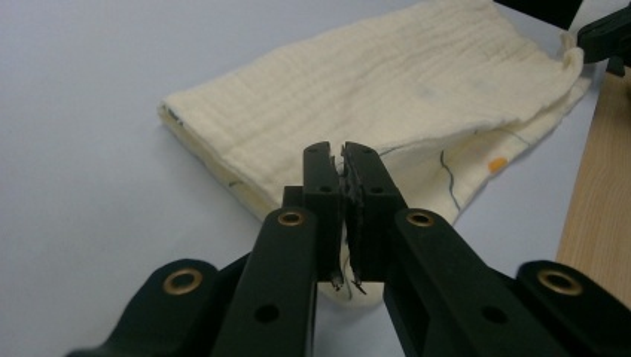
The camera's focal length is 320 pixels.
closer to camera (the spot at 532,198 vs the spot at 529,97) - The spot at 532,198
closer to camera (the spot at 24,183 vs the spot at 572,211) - The spot at 24,183
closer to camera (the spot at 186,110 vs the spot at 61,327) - The spot at 61,327
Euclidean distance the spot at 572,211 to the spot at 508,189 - 4.4 cm
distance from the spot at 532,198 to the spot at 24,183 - 24.2 cm
